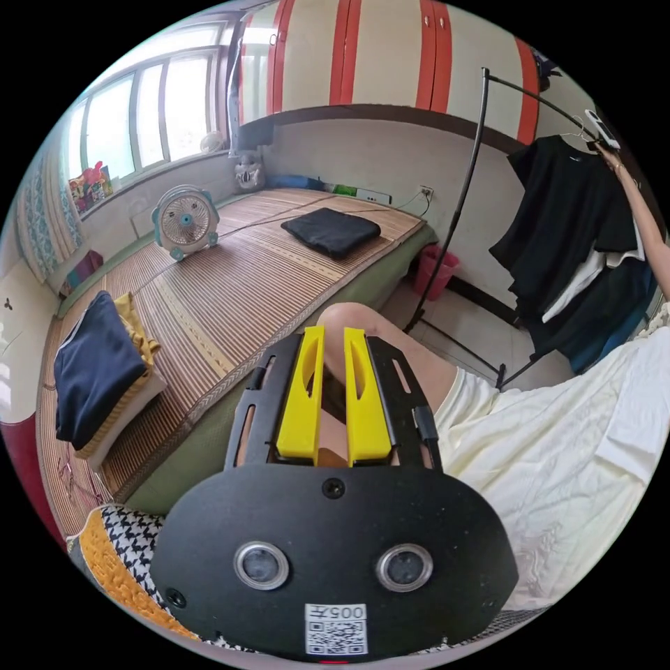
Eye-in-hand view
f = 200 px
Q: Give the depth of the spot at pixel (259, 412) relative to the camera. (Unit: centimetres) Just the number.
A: 7.1
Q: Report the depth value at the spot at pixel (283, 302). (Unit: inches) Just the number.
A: 21.8
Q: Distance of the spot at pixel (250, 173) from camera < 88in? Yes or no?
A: Yes.
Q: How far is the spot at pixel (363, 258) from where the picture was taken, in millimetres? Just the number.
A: 715
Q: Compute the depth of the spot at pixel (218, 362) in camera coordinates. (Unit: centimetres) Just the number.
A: 42.2
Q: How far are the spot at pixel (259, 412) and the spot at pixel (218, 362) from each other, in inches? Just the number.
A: 17.1
